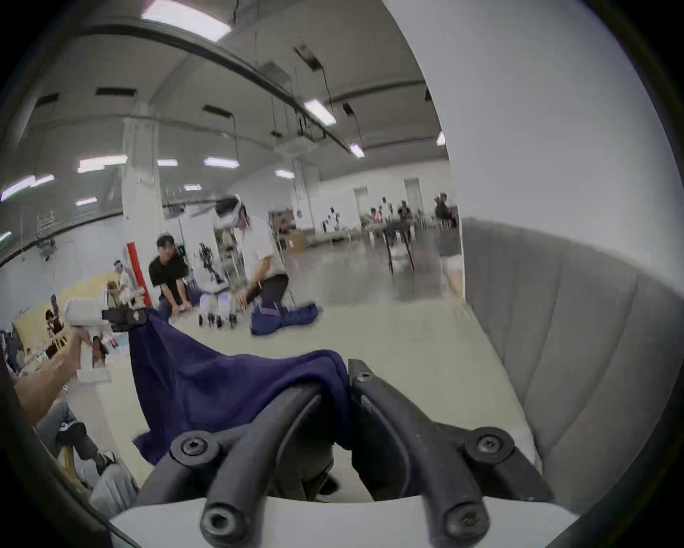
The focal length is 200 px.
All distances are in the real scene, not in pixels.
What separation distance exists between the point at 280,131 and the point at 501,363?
31.329 feet

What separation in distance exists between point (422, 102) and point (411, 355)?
9.414 meters

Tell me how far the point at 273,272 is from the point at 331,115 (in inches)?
169.56

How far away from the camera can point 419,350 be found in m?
0.619

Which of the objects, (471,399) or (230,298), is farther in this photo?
(230,298)

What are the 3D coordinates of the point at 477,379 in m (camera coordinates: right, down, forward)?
(0.376, 0.290, 0.431)

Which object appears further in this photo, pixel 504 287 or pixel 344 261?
pixel 344 261

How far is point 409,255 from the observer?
2.965 meters

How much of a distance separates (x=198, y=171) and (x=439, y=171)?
453.06 inches

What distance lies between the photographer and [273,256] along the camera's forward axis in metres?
1.507

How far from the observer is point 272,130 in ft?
21.804

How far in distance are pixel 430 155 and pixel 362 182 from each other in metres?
3.297

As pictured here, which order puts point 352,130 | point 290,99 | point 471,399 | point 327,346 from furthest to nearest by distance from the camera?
1. point 352,130
2. point 290,99
3. point 327,346
4. point 471,399

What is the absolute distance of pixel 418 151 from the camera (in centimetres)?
735.7

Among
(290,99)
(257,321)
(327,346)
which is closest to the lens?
(327,346)

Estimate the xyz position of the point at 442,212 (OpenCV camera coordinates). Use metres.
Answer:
(3.268, -2.010, 5.909)

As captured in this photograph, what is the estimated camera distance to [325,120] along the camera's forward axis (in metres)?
3.940

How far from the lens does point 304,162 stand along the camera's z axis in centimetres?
853.4

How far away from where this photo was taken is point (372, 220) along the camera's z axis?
8557mm

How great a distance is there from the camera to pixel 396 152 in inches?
298.72

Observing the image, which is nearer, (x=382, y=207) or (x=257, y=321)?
(x=257, y=321)

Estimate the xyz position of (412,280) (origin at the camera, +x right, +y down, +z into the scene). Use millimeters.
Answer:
(945, 82, 2638)

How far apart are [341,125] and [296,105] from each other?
5159mm
